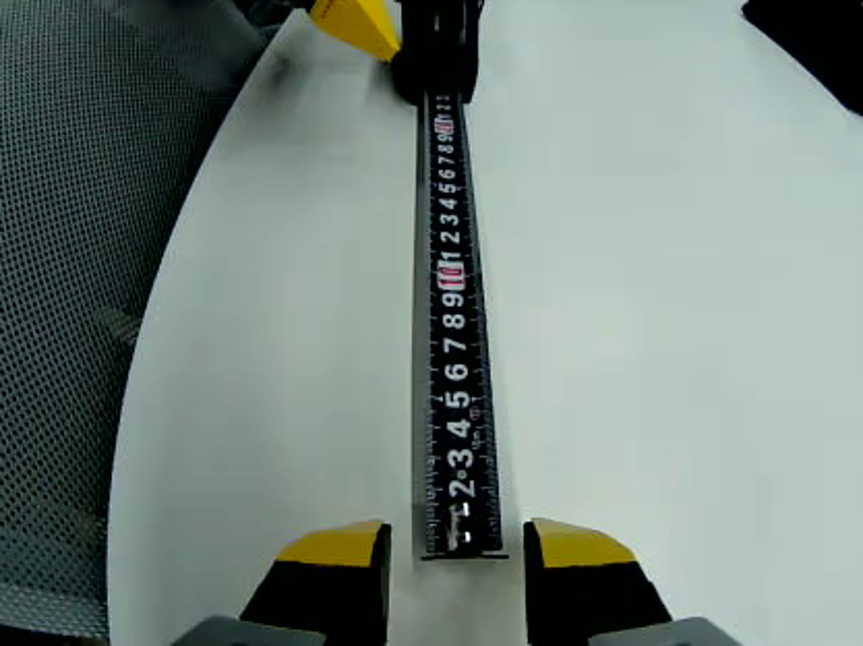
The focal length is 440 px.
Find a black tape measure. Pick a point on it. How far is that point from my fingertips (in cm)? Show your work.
Where the fingertips would meet: at (455, 519), depth: about 12.5 cm
Black tape measure: at (460, 473), depth: about 13.0 cm
Ahead = object depth - fingertip depth = 13.0 - 12.5 = 0.5 cm
Right of the fingertips: about 0.2 cm
Down from the fingertips: about -1.4 cm
Total distance = sqrt(ahead^2 + right^2 + down^2) = sqrt(0.5^2 + 0.2^2 + (-1.4)^2) = 1.5 cm
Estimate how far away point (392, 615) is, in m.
0.120
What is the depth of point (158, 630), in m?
0.110
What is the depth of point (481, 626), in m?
0.117
